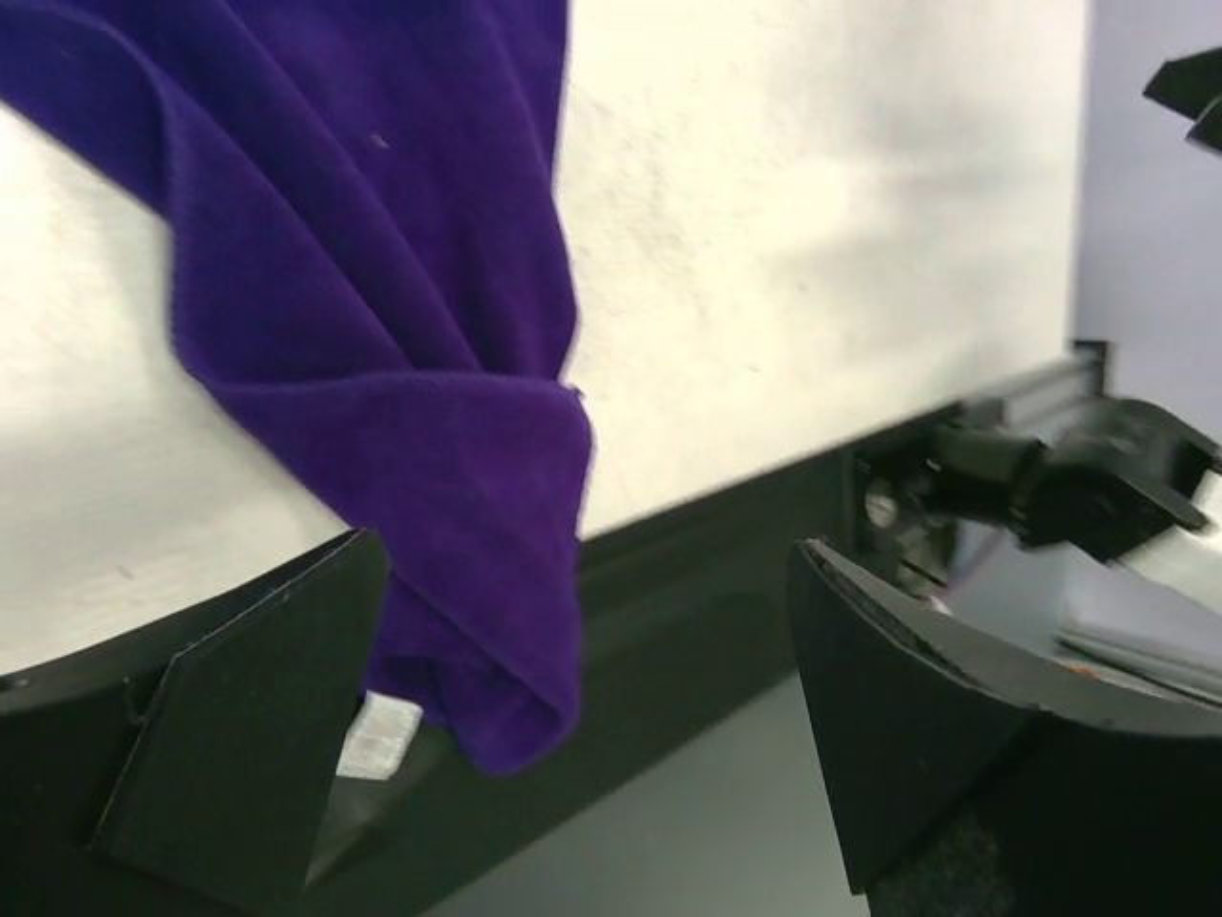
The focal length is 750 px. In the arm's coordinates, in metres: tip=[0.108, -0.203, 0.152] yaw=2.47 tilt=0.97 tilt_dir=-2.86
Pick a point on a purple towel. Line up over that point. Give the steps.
Purple towel: at (384, 287)
Spot straight below the gripper: (351, 473)
Gap right in the picture ~ 0.014 m
Gap up in the picture ~ 0.060 m
Picture right, in the arm's axes = (cos(yaw), sin(yaw)) = (cos(2.47), sin(2.47)) = (-0.783, 0.622)
Picture up, in the arm's axes = (-sin(yaw), cos(yaw)) = (-0.622, -0.783)
Move = gap right * picture right + gap up * picture up = 0.014 * (-0.783, 0.622) + 0.060 * (-0.622, -0.783) = (-0.048, -0.038) m
Goal = tip + move = (0.108, -0.203) + (-0.048, -0.038) = (0.060, -0.241) m
Length of the move = sqrt((-0.048)**2 + (-0.038)**2) = 0.061 m
Lined up before moving (within 0.02 m)? 0.061 >= 0.02, so no
